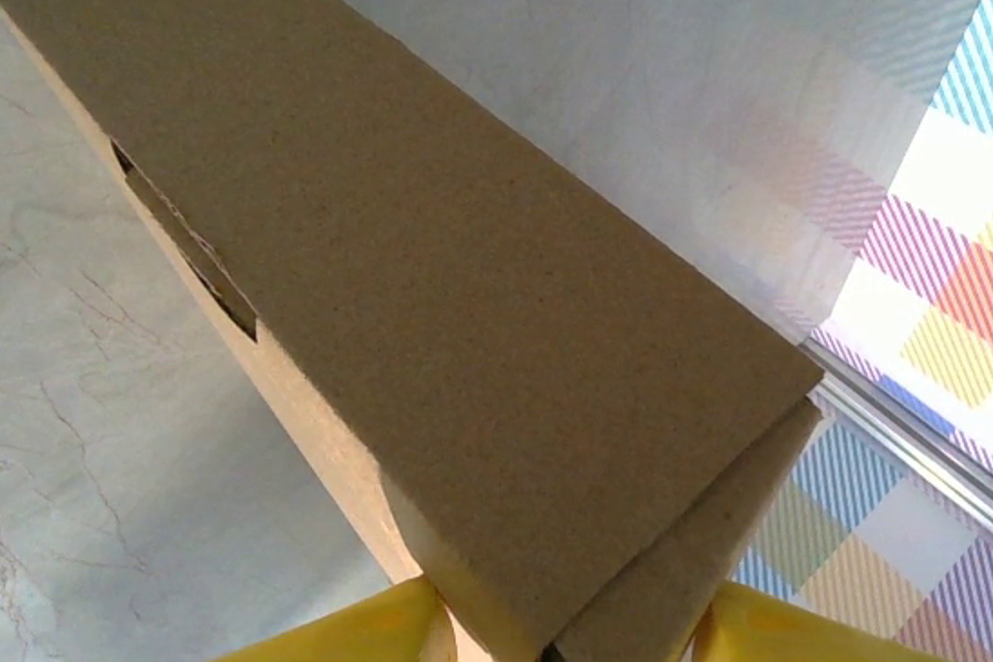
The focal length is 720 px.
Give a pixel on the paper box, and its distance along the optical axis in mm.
<451, 332>, 86 millimeters

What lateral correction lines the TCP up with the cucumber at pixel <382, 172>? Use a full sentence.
I'd need a view that shows the cucumber, and this one doesn't.

